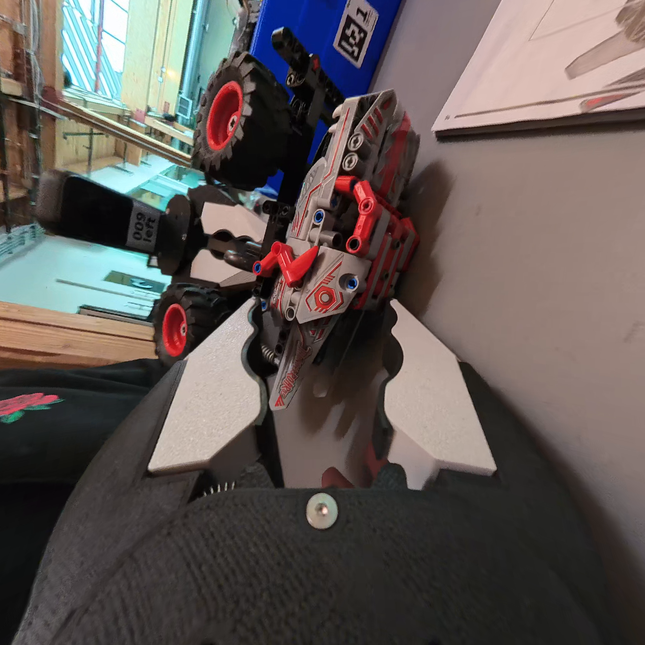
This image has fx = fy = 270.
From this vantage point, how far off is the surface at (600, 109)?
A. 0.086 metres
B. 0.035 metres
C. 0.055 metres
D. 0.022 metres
A
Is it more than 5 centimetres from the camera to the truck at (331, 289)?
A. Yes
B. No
A
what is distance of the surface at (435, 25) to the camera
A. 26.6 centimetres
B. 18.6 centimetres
B
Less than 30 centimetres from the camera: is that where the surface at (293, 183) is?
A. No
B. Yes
B
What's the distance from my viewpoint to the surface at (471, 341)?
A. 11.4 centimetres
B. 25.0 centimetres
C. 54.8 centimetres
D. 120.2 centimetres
A
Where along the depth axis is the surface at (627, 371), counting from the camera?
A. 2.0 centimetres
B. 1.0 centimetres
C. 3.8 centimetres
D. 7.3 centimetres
D
